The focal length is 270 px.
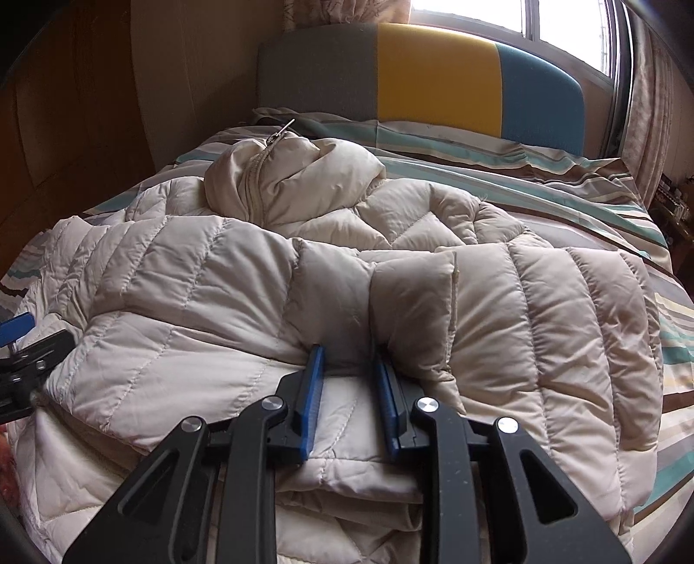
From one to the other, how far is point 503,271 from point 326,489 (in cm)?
12.2

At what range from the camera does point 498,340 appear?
0.099 m

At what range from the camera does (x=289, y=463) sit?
6.3 cm

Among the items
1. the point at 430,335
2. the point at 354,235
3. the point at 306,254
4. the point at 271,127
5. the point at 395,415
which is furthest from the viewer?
the point at 271,127

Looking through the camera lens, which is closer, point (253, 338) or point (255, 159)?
point (253, 338)

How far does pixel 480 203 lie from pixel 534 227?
74mm

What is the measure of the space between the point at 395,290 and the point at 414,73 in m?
0.781

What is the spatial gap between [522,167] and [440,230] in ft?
2.117

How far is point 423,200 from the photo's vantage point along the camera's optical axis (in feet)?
0.617

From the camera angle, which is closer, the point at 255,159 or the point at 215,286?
the point at 215,286

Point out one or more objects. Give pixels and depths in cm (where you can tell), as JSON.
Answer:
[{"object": "bright window", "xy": [564, 26]}, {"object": "jacket", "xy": [195, 282], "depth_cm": 11.4}, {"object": "puffy sleeve panel", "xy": [412, 303], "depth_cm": 10.0}]

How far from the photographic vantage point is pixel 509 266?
0.394 feet

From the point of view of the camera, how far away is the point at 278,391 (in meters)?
0.083

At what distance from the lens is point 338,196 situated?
18.5 cm

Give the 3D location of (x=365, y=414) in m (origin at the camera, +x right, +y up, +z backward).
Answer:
(0.007, -0.043, -0.086)

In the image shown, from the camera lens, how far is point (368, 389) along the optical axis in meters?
0.099

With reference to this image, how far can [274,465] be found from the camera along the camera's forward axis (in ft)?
0.199

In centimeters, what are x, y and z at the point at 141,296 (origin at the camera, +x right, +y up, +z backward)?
(-10.5, -0.3, -10.8)
